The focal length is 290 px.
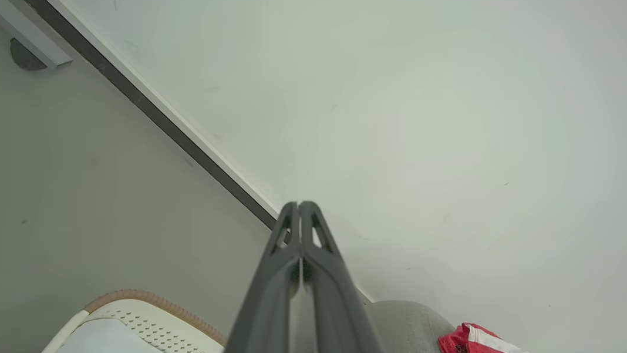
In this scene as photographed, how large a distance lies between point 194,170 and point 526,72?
2.485 ft

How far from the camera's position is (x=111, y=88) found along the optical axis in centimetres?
63.4

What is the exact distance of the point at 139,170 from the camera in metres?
0.590

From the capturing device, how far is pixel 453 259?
859mm

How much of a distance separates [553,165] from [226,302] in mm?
799

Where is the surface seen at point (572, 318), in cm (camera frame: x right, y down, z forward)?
(86.8, 47.4, 95.3)

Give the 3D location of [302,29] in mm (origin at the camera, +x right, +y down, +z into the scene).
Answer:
(-21, -287, 566)

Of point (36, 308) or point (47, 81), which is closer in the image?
point (36, 308)

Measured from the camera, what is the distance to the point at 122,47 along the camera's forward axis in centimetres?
60.2

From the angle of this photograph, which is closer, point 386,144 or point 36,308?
point 36,308

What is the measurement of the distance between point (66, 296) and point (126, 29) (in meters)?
0.531

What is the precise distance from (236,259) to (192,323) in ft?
1.034

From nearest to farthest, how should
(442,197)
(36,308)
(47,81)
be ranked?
(36,308), (47,81), (442,197)

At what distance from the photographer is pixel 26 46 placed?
0.454 metres

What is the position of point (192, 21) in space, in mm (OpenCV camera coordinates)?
(-244, -314, 568)

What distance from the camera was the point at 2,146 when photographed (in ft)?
1.320

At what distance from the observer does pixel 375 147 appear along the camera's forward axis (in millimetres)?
688

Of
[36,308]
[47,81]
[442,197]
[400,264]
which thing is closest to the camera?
[36,308]

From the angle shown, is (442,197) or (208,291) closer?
(208,291)

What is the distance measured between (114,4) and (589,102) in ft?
3.239

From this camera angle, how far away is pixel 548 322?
97.7 cm

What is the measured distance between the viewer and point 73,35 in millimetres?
579

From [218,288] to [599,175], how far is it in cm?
90.5
